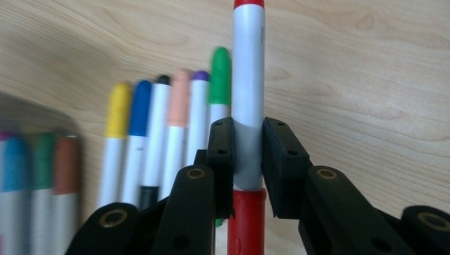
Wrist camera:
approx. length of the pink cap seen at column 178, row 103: 4.5 centimeters
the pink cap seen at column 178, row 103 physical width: 1.5 centimeters
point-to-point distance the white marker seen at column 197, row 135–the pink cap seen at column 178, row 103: 3.0 centimeters
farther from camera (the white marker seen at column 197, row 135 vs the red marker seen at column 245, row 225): the white marker
